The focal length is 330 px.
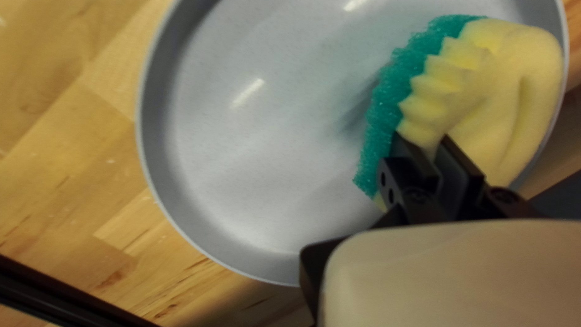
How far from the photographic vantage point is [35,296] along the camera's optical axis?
0.779ft

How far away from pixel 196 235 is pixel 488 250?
0.185 meters

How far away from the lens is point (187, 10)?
0.148m

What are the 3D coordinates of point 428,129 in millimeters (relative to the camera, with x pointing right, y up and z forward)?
(57, 14, 135)

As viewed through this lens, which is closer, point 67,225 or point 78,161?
point 78,161

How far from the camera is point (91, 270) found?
25.4cm

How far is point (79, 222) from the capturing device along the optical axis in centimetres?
22.7

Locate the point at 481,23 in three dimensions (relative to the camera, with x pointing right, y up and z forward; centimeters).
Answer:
(7.6, 5.6, 13.2)

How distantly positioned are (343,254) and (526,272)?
0.037 m

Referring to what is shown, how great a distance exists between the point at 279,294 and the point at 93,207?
6.93 inches

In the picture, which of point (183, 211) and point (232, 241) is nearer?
point (183, 211)

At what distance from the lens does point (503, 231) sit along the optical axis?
0.077 meters

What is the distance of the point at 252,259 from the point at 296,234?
0.127ft

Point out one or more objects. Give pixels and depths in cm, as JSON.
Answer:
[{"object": "yellow sponge", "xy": [505, 88], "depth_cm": 13.8}, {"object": "grey plate", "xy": [258, 150], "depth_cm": 21.2}]

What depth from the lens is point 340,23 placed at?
0.175 metres

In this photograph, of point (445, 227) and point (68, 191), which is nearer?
point (445, 227)

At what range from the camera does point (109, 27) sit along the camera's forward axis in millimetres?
163

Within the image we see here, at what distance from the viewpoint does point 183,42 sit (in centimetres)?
16.3
